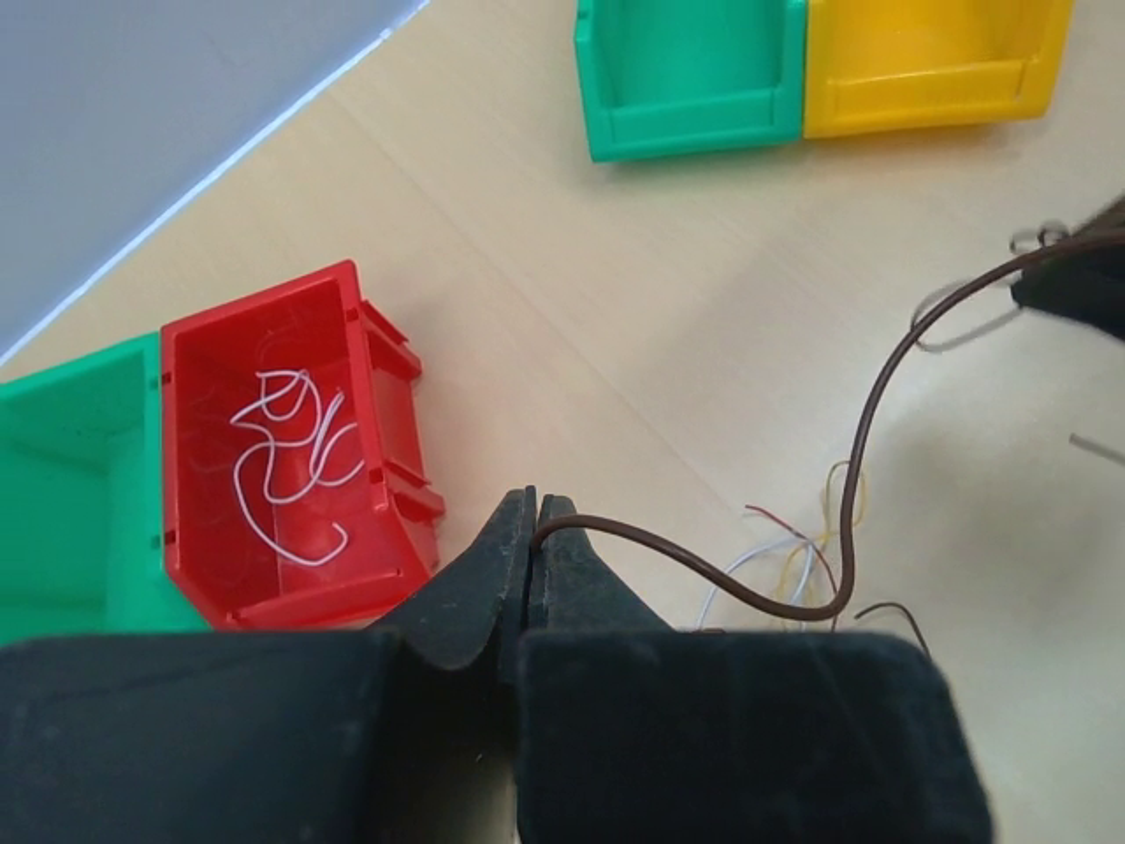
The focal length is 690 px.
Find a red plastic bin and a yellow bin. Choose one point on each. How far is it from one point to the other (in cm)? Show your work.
Red plastic bin: at (310, 324), depth ≈ 38.8 cm
Yellow bin: at (946, 74), depth ≈ 34.8 cm
Offset in the image plane ≈ 36.1 cm
Depth offset = 38.8 - 34.8 = 4.0 cm
Distance = sqrt(offset in the image plane^2 + depth offset^2) = sqrt(36.1^2 + 4.0^2) = 36.3 cm
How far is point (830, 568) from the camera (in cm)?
33.3
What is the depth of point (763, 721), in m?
0.031
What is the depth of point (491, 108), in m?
0.475
